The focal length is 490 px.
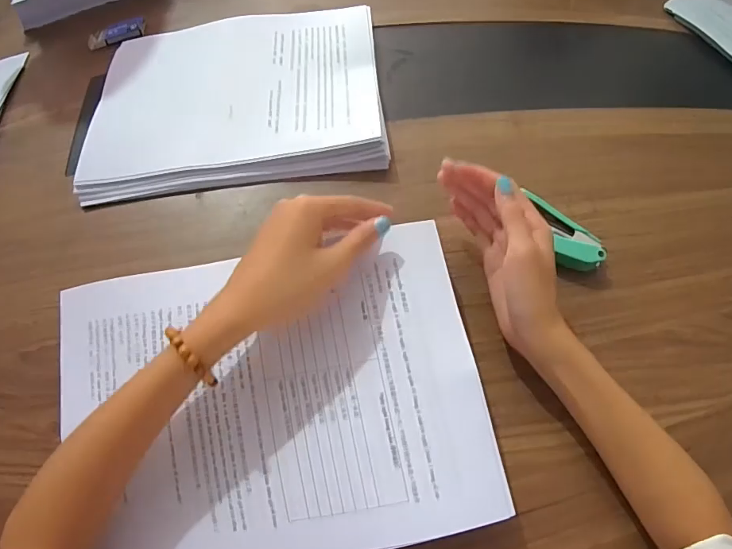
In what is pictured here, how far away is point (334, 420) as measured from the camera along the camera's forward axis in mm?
302

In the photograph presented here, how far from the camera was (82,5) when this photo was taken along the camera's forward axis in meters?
0.534

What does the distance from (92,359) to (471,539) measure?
11.84 inches

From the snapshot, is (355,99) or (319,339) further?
(355,99)

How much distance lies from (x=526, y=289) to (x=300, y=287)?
0.143 meters

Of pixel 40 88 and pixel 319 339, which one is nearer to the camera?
pixel 319 339

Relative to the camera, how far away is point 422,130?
0.442 meters

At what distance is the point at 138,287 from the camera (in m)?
0.337

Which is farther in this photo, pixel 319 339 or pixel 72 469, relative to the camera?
pixel 319 339

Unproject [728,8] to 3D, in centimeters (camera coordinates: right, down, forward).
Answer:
(58.2, -43.0, 54.2)

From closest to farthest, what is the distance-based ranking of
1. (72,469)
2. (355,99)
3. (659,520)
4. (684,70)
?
(72,469) < (659,520) < (355,99) < (684,70)

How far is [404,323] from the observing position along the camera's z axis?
32.5 cm

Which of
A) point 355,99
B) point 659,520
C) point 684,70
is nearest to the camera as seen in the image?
point 659,520

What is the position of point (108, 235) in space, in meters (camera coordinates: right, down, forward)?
(-0.240, -0.035, 0.413)

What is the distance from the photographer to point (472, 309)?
1.239 feet

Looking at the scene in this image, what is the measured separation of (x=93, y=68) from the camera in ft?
1.621

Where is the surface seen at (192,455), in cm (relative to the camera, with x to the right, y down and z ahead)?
(-11.4, 11.9, 29.3)

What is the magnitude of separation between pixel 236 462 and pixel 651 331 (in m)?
0.335

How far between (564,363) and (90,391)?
1.092 ft

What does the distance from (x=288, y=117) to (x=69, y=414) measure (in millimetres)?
315

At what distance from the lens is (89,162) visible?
417 millimetres

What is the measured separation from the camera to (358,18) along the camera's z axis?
1.584ft

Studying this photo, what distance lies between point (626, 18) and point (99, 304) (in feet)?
2.258
